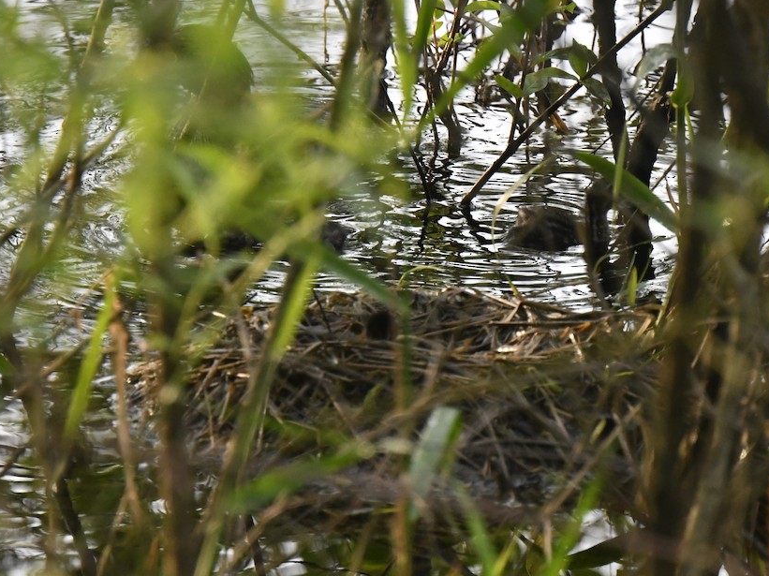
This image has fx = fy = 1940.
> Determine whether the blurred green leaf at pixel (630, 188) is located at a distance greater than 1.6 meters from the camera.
yes
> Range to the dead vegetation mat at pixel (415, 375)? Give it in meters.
2.47 meters
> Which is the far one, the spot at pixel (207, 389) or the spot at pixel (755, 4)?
the spot at pixel (207, 389)
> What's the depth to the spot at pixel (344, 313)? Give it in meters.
2.61 meters
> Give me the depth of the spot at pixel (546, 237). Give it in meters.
3.09 meters
